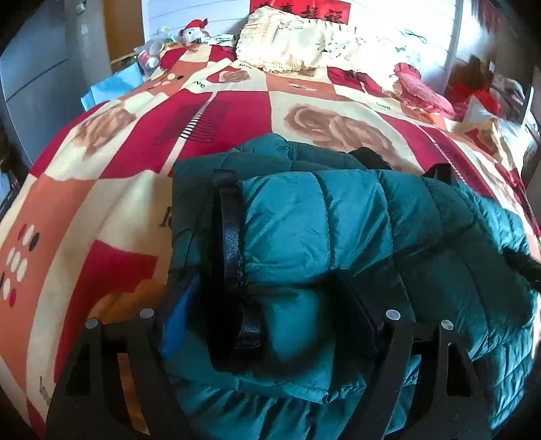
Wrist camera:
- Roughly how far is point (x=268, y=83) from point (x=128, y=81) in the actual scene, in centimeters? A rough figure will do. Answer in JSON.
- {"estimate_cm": 60}
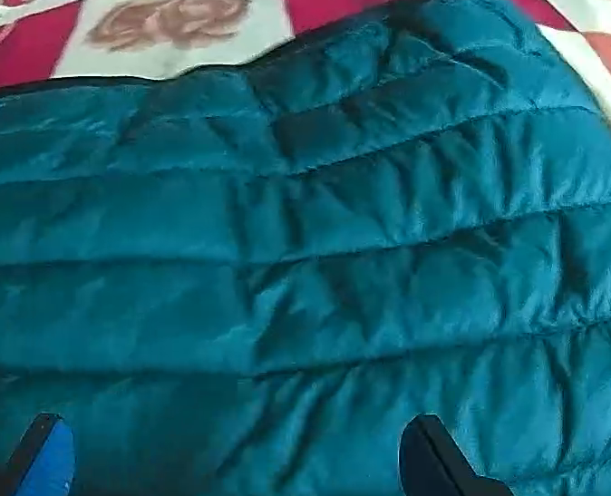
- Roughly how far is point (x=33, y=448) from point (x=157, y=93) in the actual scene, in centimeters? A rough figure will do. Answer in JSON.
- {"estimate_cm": 23}
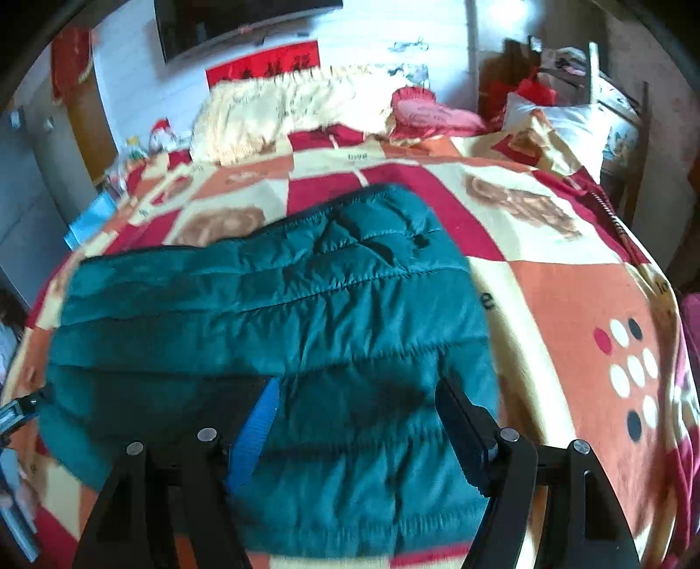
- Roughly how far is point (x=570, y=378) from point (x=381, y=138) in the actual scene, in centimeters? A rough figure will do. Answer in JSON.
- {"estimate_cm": 81}
